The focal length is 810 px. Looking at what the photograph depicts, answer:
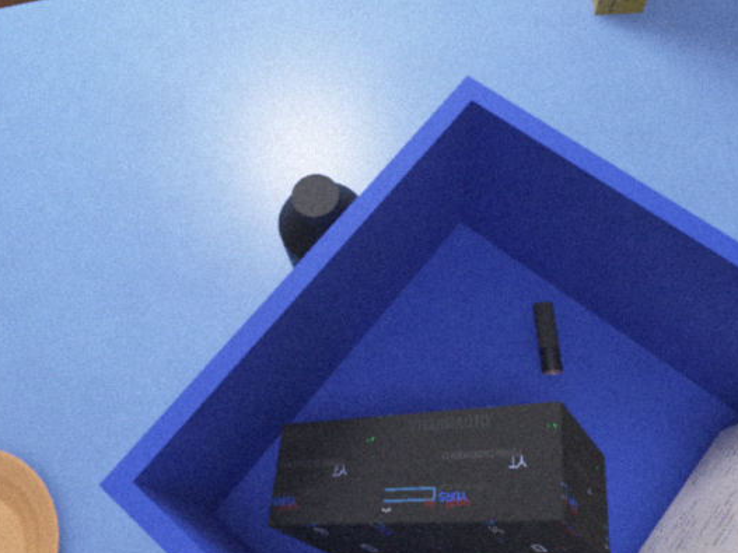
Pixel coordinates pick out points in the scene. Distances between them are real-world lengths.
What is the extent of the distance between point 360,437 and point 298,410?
4.70 inches

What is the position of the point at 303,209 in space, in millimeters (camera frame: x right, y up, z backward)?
(-41, 41, -495)

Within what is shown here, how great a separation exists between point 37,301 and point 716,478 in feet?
1.607

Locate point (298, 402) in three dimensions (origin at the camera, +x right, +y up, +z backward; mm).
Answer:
(-48, -86, -557)

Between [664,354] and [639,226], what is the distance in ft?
0.481

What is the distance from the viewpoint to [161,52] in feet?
2.294

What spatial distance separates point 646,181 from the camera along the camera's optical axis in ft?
2.046

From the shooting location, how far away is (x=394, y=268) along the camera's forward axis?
54.5 centimetres

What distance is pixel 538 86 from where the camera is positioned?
0.661 meters

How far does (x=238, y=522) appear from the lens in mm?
549

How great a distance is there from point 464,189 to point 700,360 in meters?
0.190

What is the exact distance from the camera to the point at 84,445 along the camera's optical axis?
0.578 m

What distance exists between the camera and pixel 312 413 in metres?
0.573

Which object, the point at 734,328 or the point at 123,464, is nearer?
the point at 123,464

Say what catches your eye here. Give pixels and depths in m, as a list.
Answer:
- box (446,487): 0.421 m
- battery (548,338): 0.567 m

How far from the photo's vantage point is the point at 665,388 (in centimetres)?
56.3
